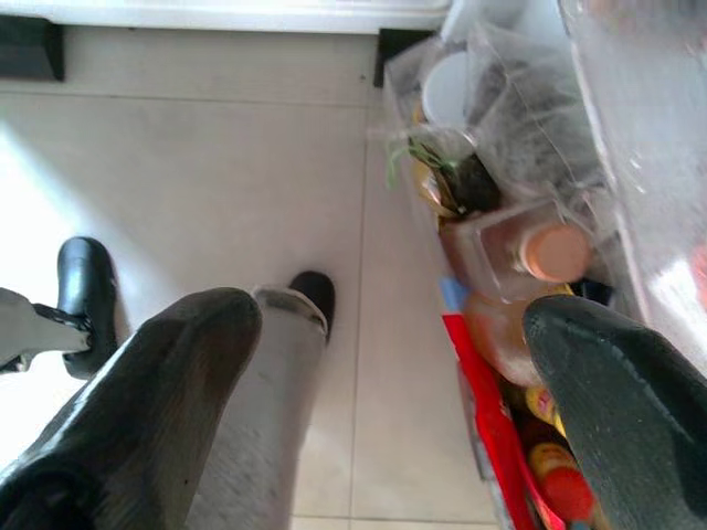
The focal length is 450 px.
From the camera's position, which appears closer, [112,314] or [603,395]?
[603,395]

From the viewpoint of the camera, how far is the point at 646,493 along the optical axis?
0.219 ft

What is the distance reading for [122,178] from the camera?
0.60 m

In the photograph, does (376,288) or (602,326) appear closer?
(602,326)

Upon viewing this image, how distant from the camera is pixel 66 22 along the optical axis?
0.58 metres

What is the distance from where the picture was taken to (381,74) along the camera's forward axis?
57.4 cm

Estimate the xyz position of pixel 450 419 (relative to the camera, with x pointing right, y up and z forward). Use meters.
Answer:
(0.132, -0.227, 0.620)

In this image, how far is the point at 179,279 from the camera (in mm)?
604

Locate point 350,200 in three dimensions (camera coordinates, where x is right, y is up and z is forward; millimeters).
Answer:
(-8, 77, 599)

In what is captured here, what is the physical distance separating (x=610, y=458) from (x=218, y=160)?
59.3 centimetres

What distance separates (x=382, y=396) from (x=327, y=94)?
41.7cm

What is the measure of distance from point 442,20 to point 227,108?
295 mm

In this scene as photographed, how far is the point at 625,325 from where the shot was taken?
0.08 metres

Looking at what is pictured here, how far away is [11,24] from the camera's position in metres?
0.55

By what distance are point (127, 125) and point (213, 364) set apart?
62.0 centimetres

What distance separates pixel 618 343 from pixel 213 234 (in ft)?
1.91

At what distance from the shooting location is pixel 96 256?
593 mm

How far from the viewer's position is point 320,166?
59.6 centimetres

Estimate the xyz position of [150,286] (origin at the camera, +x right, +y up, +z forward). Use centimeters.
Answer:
(-28.2, -4.0, 60.3)
